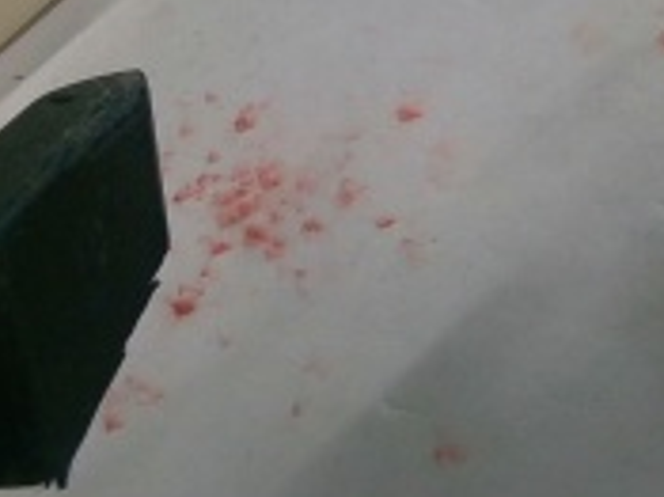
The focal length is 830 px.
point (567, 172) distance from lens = 12.8 cm
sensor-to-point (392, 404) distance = 12.4 cm
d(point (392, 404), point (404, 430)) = 0.4 cm
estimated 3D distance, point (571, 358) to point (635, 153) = 3.4 cm
